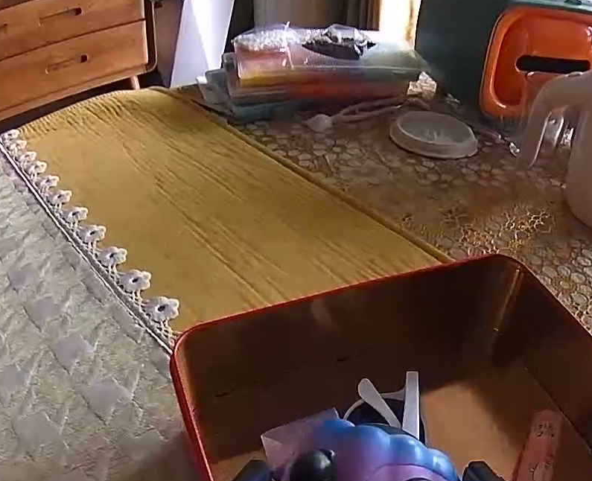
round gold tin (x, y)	not in this picture
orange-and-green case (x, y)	(522, 44)
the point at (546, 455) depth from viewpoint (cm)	22.0
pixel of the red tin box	(365, 298)
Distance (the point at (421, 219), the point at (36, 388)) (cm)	28.8
